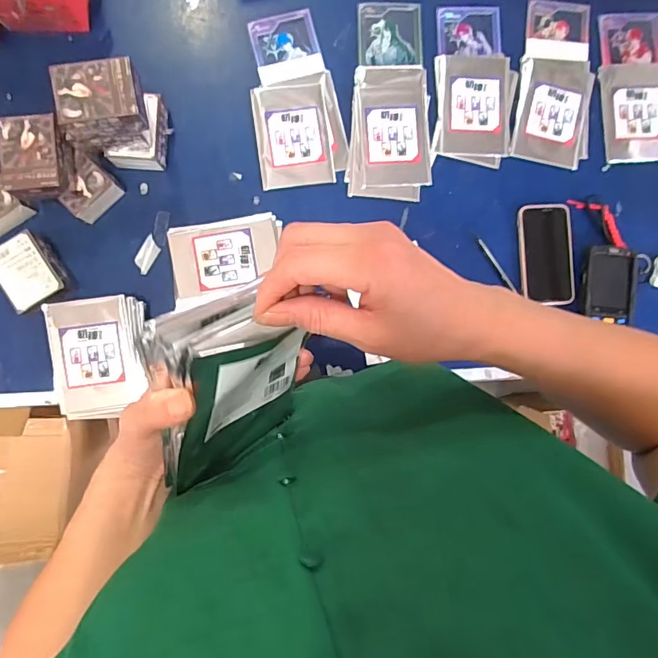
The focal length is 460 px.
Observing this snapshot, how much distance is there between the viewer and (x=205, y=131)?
2.316 ft

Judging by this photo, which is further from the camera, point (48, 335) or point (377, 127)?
point (377, 127)

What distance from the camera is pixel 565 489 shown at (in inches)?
9.26

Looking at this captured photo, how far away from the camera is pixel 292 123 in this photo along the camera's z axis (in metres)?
0.71

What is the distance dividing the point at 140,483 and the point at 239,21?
27.18 inches

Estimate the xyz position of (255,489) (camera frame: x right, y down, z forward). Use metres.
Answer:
(-0.044, 0.097, 0.279)

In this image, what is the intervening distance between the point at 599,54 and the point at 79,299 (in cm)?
88.9

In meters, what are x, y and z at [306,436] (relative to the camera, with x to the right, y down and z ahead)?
(-0.017, 0.079, 0.340)

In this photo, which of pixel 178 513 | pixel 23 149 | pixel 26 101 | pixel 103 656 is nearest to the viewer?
pixel 103 656

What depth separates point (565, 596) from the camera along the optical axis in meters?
0.18

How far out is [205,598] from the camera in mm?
208

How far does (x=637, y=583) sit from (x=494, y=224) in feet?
2.00

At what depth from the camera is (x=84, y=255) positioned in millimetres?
692

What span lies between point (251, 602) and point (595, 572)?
0.15 meters

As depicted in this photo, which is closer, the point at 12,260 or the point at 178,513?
the point at 178,513

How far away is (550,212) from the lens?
28.03 inches

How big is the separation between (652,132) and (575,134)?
128 millimetres

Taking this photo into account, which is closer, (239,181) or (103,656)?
(103,656)

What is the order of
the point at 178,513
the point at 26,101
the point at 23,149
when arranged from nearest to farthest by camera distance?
the point at 178,513, the point at 23,149, the point at 26,101

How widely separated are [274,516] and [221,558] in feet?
0.11

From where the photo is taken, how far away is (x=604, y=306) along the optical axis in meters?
0.70

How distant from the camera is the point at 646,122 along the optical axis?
0.74 m

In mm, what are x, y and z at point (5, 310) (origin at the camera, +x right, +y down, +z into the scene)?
(-448, -26, 644)
